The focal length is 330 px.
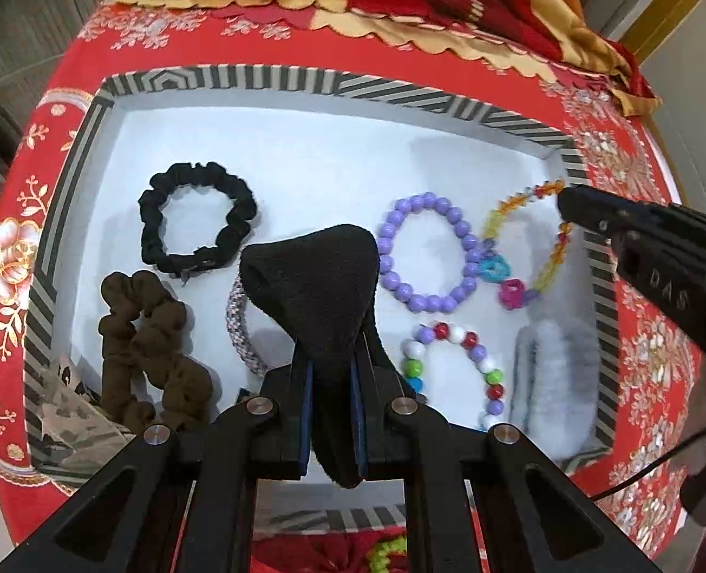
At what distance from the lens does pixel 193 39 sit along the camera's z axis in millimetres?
191

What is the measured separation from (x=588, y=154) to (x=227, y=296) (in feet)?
1.14

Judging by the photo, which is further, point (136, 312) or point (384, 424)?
point (136, 312)

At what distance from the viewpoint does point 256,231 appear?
0.17 m

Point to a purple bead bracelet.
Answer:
(427, 254)

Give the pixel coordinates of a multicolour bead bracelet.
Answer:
[457,370]

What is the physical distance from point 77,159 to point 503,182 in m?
0.27

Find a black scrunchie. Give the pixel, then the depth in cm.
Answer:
[197,216], 16.1 cm

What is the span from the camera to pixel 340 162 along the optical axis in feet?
0.61

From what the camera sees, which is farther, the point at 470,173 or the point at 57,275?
the point at 470,173

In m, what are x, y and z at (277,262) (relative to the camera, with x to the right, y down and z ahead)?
(-0.026, -0.008, 0.112)

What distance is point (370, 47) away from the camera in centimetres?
22.0

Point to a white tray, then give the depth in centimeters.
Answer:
(344,89), 17.2 centimeters

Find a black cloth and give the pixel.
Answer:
[319,289]

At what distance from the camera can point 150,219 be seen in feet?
0.48

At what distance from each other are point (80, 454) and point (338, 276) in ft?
0.45

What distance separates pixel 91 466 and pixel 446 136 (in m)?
0.28

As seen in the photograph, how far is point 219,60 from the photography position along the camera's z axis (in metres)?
0.19

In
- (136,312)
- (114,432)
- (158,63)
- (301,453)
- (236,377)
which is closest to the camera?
(301,453)

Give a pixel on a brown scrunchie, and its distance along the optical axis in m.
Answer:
[146,343], 0.124 m

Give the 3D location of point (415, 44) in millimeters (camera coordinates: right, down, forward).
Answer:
(59, -208, 230)

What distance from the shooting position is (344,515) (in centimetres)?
12.4

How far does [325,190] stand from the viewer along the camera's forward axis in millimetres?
179
